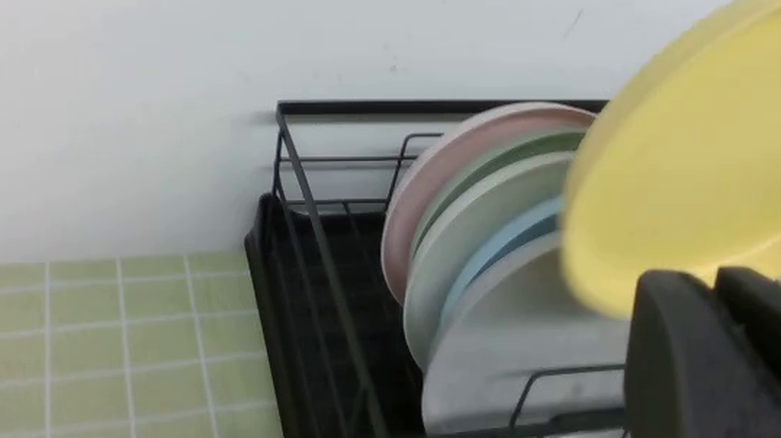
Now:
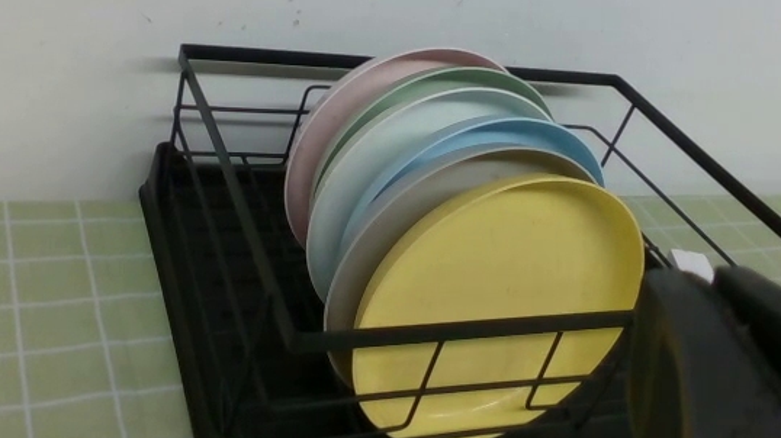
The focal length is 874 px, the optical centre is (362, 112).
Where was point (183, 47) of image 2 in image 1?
[280, 104]
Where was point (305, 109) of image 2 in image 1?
[406, 156]
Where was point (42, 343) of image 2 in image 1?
[152, 409]
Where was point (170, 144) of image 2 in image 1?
[272, 196]
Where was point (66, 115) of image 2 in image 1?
[172, 171]
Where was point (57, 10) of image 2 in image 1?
[158, 74]
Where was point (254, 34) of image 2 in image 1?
[351, 82]
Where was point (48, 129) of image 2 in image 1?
[156, 186]
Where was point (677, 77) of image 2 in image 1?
out of view
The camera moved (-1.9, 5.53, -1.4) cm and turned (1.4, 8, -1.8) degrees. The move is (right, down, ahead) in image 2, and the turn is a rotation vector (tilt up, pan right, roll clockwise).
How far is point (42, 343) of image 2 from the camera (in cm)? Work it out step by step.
Match in image 1: (152, 409)
Lens distortion: small
With the camera's turn undone = (152, 409) rotated by (-1.4, -8, 1.8) degrees = (5, 438)
Disparity in y = 438 − 343 = 95 px
Pixels from centre = 438 − 112 = 326 px
Depth = (focal length × move down − pixels from centre × move ahead) ÷ disparity = (874 × 5.53 − 326 × (-1.4)) ÷ 95 = (4833.22 − (-456.4)) ÷ 95 = 5289.62 ÷ 95 = 55.7 cm
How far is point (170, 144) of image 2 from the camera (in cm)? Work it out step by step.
Match in image 1: (272, 196)
Lens distortion: small
With the camera's turn undone = (272, 196) rotated by (-1.4, -8, 1.8) degrees = (143, 215)
Disparity in y = 215 − 144 = 71 px
Pixels from centre = 215 − 112 = 103 px
Depth = (focal length × move down − pixels from centre × move ahead) ÷ disparity = (874 × 5.53 − 103 × (-1.4)) ÷ 71 = (4833.22 − (-144.2)) ÷ 71 = 4977.42 ÷ 71 = 70.1 cm
